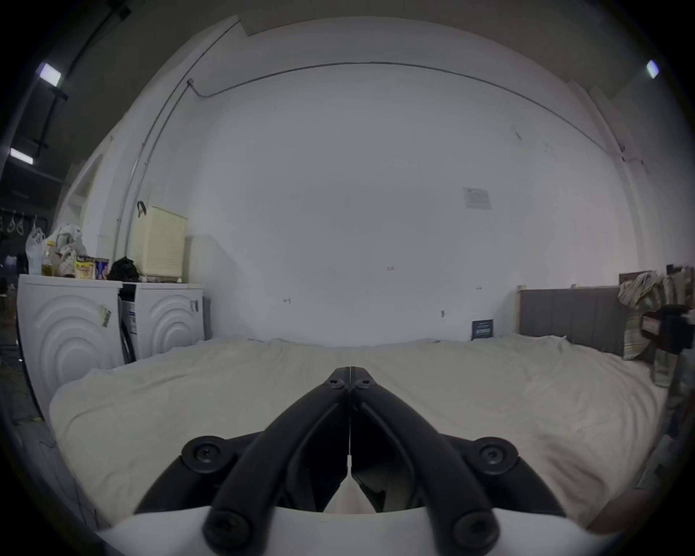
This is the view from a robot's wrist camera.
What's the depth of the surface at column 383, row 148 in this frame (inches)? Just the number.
50.4
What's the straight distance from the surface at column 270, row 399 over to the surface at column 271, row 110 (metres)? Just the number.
2.104
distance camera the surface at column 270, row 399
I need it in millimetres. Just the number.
488
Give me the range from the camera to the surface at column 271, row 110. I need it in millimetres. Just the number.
1362
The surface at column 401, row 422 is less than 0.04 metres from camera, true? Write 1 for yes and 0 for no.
0
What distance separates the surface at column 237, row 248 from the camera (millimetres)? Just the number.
1296
